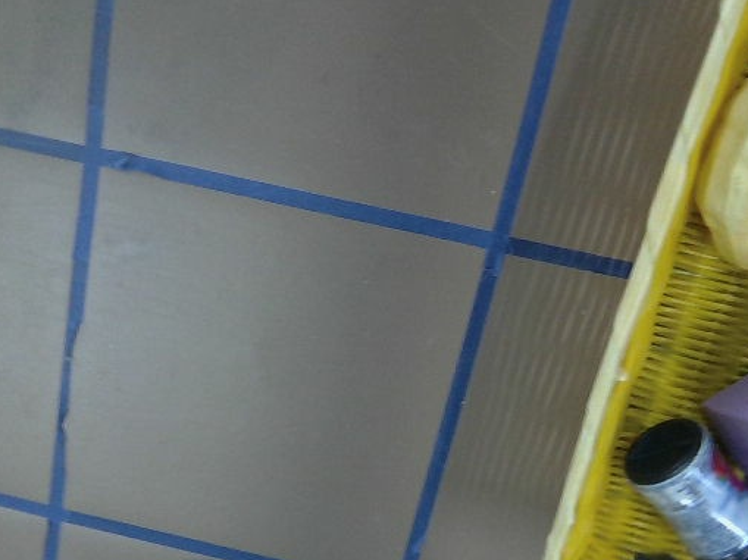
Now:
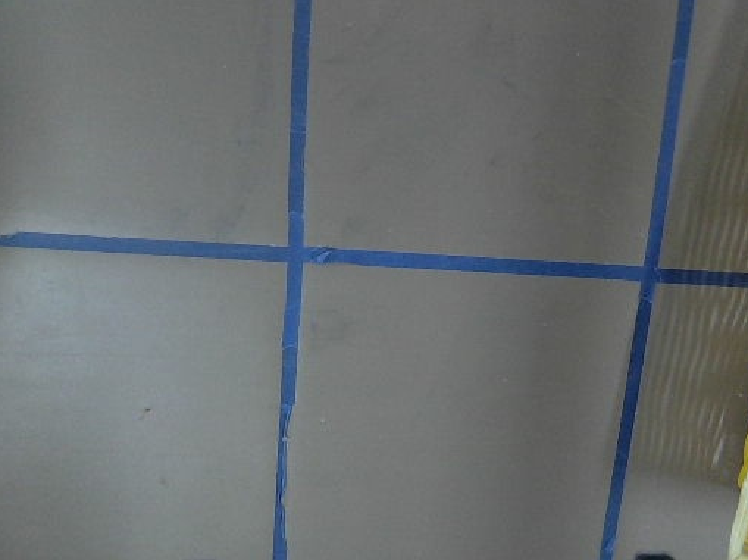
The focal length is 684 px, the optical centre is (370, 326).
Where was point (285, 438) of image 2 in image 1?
[70, 358]
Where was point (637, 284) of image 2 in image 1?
[481, 252]
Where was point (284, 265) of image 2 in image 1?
[79, 166]
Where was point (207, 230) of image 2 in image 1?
[0, 112]
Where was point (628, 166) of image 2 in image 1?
[484, 109]
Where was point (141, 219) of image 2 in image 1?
out of view
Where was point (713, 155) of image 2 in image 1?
[591, 110]
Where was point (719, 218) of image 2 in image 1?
[590, 189]
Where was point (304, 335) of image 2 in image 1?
[97, 248]
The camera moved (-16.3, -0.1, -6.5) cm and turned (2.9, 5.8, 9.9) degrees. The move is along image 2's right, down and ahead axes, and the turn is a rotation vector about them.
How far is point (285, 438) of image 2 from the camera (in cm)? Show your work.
In image 1: (70, 358)
Lens distortion: small
With the camera's turn undone = (70, 358) rotated by (-2.9, -5.8, -9.9) degrees = (-5, 456)
Shift in x = -5 − 285 = -290 px
Pixels from centre = -5 − 370 = -375 px
Depth = (focal length × move right − pixels from centre × move ahead) / shift = (684 × (-16.3) − (-375) × (-6.5)) / (-290) = (-11149.2 − 2437.5) / (-290) = -13586.7 / (-290) = 46.9 cm
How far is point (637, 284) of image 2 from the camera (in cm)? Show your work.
In image 1: (481, 252)
Lens distortion: small
With the camera's turn undone = (481, 252) rotated by (-2.9, -5.8, -9.9) degrees = (400, 276)
Shift in x = 400 − 637 = -237 px
Pixels from centre = 400 − 370 = 30 px
Depth = (focal length × move right − pixels from centre × move ahead) / shift = (684 × (-16.3) − 30 × (-6.5)) / (-237) = (-11149.2 − (-195)) / (-237) = -10954.2 / (-237) = 46.2 cm
